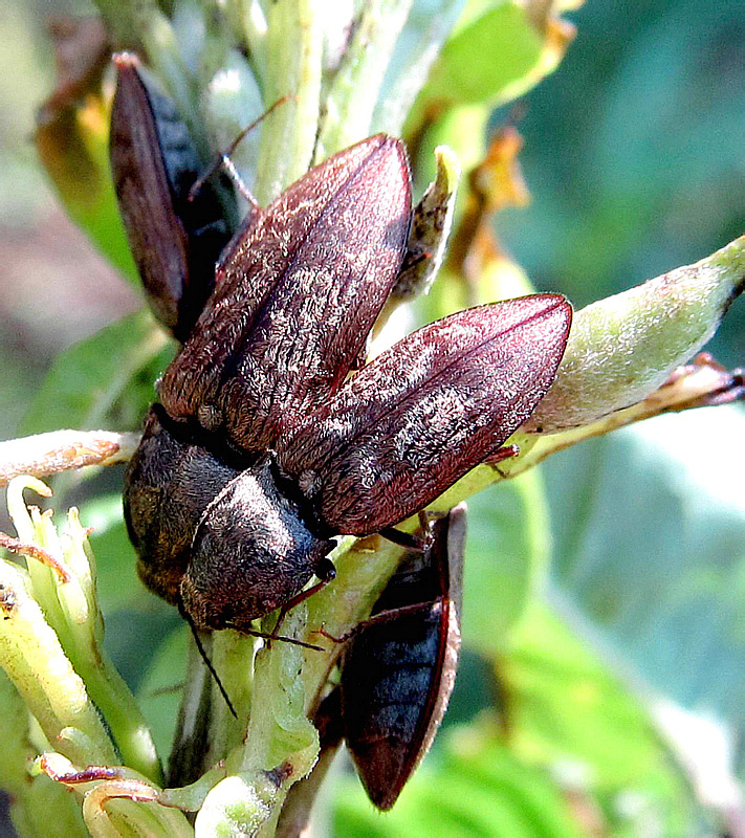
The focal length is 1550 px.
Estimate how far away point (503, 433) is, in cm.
4.2
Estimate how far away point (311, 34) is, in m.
0.045
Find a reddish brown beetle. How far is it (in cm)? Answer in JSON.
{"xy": [302, 411], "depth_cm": 4.4}
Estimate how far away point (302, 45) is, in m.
0.045
